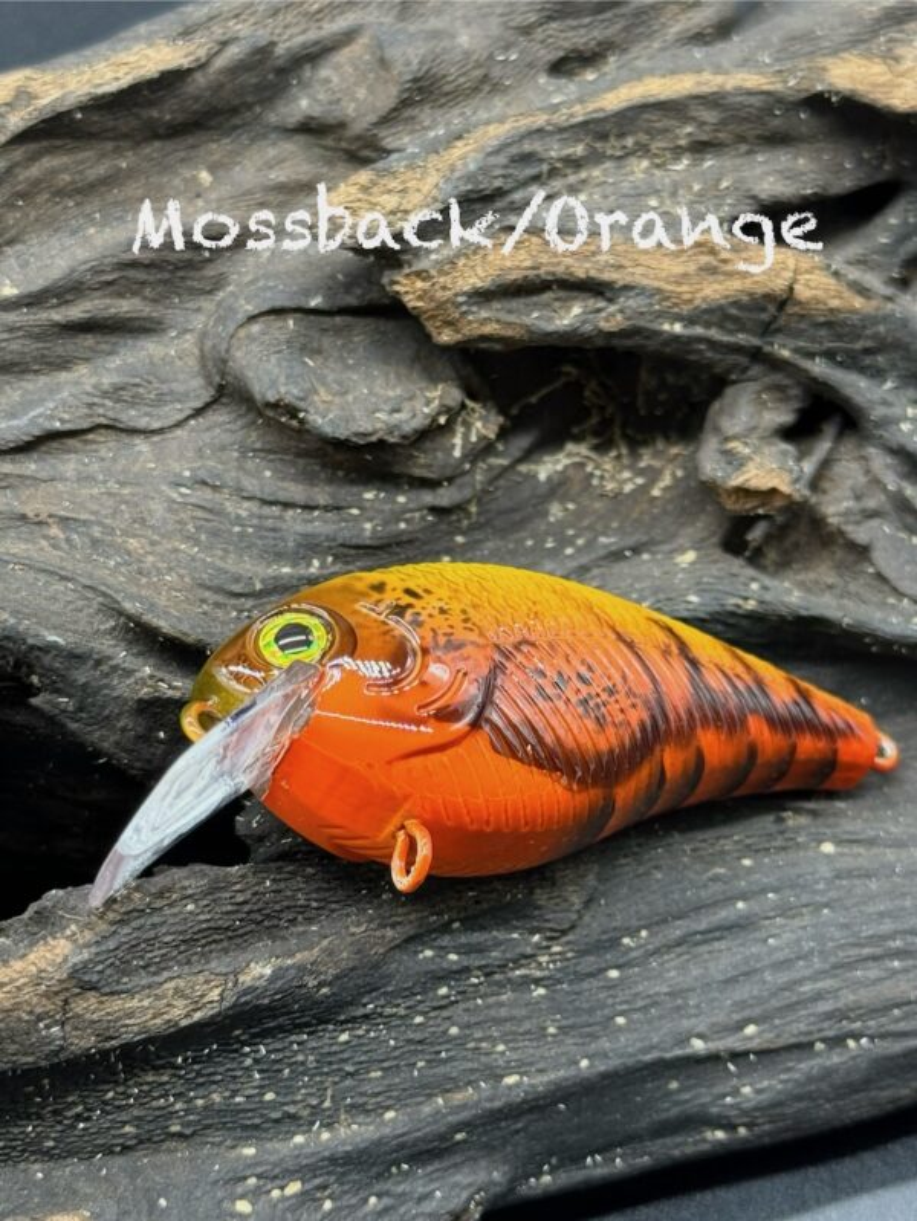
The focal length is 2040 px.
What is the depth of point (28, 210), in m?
0.220
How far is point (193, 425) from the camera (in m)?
0.214
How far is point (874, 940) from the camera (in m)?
0.206
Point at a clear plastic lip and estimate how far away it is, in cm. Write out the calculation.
Position in the image: (214, 775)
Opposite edges: (89, 897), (321, 671)
Size in pixels = √((321 − 89)² + (897 − 671)²) = 324 px
Actual size ≈ 2.7 cm
Distance from the camera = focal length × actual size ÷ size in pixels = 2040 × 2.7 ÷ 324 = 17.0 cm
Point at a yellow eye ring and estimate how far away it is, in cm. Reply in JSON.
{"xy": [294, 639], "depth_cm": 18.2}
